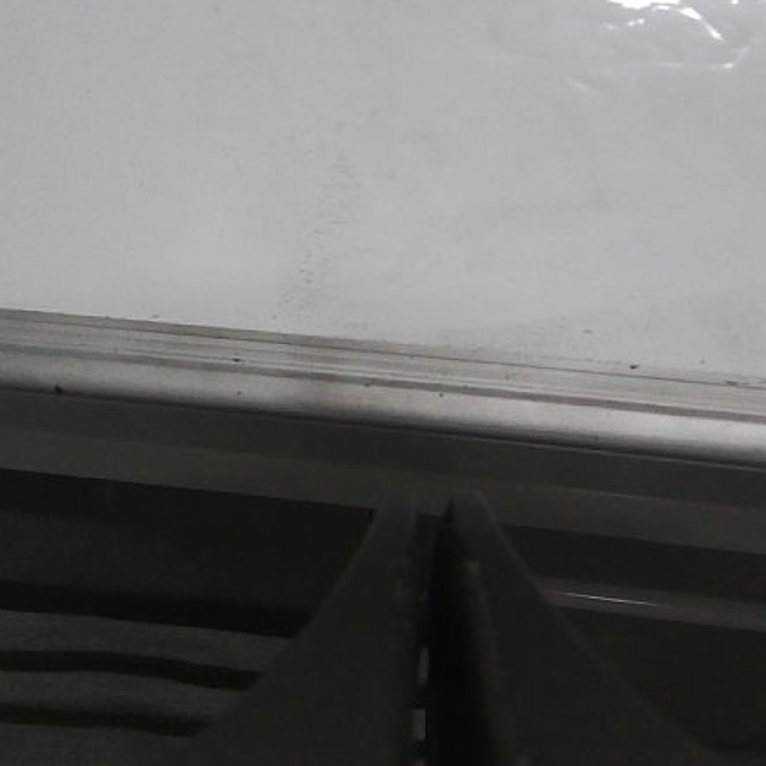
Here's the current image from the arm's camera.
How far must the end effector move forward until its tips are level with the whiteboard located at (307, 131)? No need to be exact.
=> 5 inches
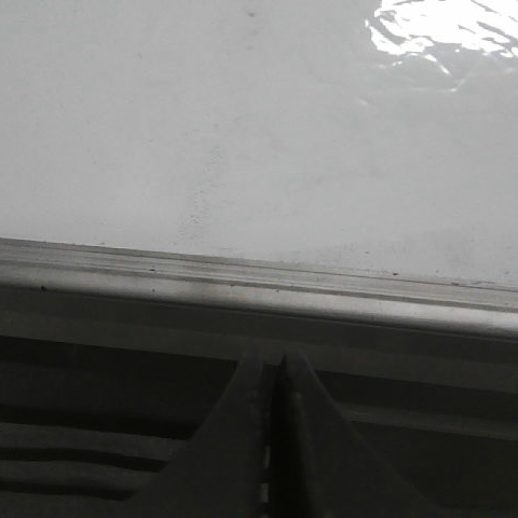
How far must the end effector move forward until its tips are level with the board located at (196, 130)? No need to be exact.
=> 5 inches
